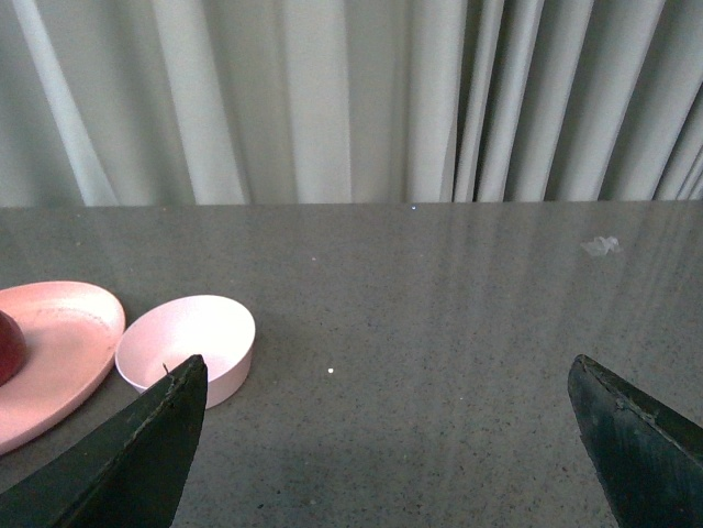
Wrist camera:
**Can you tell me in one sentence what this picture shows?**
A dark speckled tabletop in front of a pale curtain, with a pink plate holding a dark red round object and a pink bowl on the left, and two dark gripper fingers reaching in from the lower edges.

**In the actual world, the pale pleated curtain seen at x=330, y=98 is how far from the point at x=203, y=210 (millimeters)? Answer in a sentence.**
It's about 278 mm.

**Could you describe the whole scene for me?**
A dark grey speckled table stretches across the view, with a pale, pleated curtain hanging behind it. On the left are a pink plate with a dark red rounded object on it and a lighter pink bowl, while most of the table is bare. Two dark gripper fingers come in from the lower left and lower right.

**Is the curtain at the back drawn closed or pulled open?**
Drawn closed

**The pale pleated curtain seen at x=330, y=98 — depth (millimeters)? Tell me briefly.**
Roughly 621 mm.

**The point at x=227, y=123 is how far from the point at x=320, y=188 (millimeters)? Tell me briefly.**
Straight line: 170 mm.

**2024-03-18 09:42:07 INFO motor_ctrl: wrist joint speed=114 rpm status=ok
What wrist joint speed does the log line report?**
114 rpm

